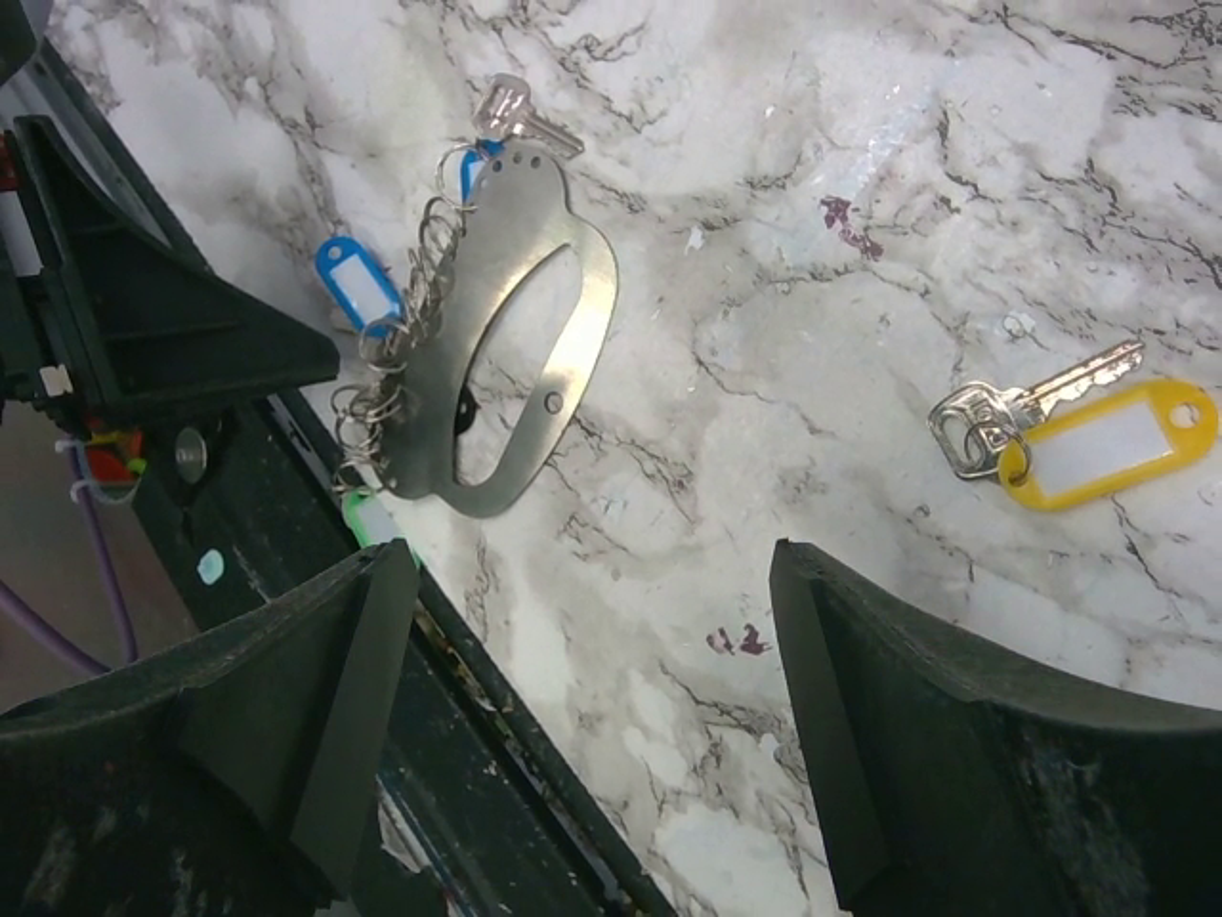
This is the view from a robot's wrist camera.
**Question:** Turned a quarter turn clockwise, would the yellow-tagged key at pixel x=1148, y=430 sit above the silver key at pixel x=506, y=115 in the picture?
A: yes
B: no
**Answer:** B

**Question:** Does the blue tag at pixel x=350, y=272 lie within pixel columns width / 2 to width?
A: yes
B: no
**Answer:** B

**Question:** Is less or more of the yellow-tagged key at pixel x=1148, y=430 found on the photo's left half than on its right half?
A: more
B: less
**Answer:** B

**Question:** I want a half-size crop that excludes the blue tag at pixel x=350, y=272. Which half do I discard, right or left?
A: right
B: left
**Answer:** B

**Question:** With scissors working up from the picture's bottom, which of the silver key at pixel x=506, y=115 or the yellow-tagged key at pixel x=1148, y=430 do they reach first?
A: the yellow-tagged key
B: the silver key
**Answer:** A

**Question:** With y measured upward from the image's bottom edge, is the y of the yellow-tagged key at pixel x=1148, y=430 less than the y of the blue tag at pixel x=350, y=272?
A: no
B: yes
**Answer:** B

